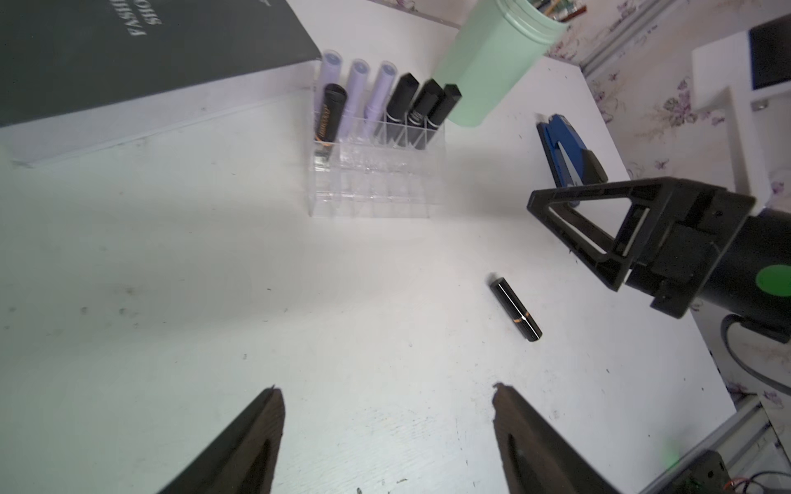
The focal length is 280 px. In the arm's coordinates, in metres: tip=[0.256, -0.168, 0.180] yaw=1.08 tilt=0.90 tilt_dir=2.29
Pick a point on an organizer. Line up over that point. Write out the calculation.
Organizer: pixel (372, 201)
Where the gripper would land: (309, 371)
Error right in the image ≈ 0.052 m
Error up in the image ≈ 0.167 m
Image right, in the arm's axes = (cos(yaw), sin(yaw)) = (cos(1.08), sin(1.08)) = (0.471, 0.882)
Image up, in the arm's axes = (-sin(yaw), cos(yaw)) = (-0.882, 0.471)
Move = error right × image right + error up × image up = 0.052 × (0.471, 0.882) + 0.167 × (-0.882, 0.471) = (-0.123, 0.125) m
Target = tip + move = (0.256, -0.168) + (-0.123, 0.125) = (0.133, -0.043) m
Length of the move = √((-0.123)² + 0.125²) = 0.175 m
Lined up before the move (within 0.02 m)? 0.175 ≥ 0.02, so no
